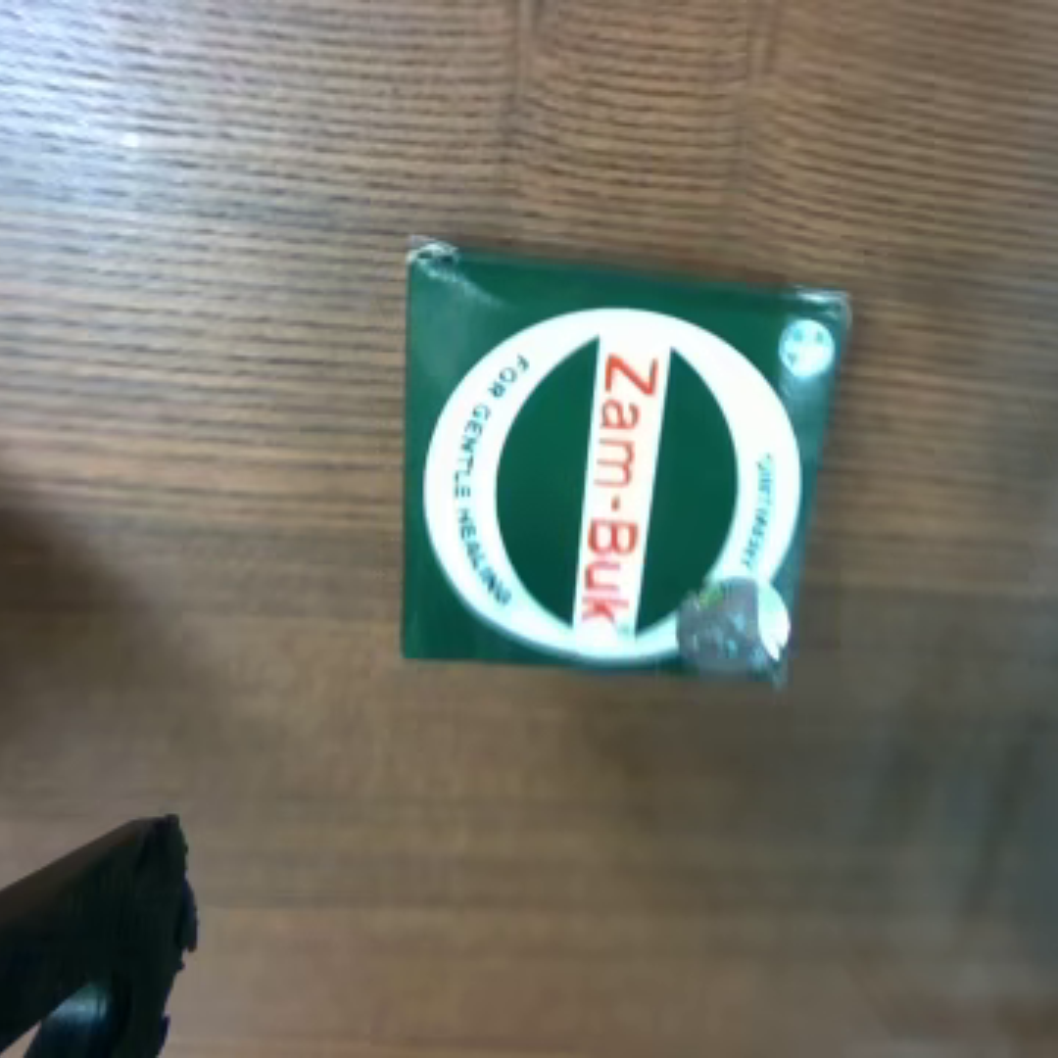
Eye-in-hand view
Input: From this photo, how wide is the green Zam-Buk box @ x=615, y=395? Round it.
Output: about 0.06 m
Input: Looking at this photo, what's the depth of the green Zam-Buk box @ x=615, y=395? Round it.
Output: about 0.14 m
